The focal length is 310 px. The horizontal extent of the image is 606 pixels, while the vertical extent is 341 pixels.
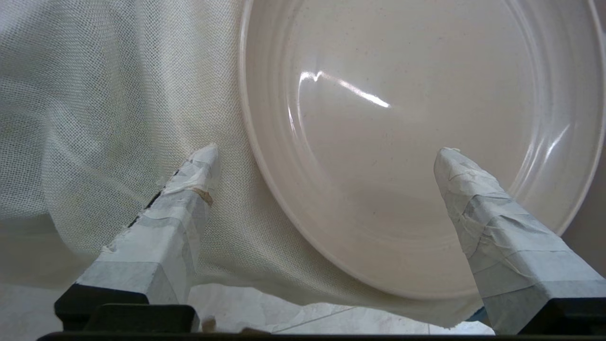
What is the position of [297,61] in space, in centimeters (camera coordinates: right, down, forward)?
(-0.4, -5.3, 14.4)

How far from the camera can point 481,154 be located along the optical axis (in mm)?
179

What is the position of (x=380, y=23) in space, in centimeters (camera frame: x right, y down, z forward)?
(3.9, -7.8, 15.8)

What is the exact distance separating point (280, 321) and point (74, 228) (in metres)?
0.581

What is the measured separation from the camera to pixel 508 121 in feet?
0.599

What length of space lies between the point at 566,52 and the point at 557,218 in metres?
0.097

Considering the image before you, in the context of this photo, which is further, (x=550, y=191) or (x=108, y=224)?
(x=550, y=191)

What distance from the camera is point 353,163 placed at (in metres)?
0.150

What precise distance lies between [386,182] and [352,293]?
5.6 centimetres

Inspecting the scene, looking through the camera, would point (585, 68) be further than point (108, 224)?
Yes

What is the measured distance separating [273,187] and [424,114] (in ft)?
0.316

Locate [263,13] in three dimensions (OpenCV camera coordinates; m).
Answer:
(-0.017, -0.069, 0.131)

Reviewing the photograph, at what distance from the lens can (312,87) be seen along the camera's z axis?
14.8 cm

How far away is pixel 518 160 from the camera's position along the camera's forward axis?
0.184 metres

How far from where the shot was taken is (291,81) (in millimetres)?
144

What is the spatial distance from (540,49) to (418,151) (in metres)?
0.102

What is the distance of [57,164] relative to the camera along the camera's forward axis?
0.121 metres

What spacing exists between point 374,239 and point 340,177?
3.4 cm

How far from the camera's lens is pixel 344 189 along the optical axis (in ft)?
0.482

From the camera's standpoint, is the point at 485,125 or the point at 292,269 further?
the point at 485,125

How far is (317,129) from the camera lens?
0.491 feet
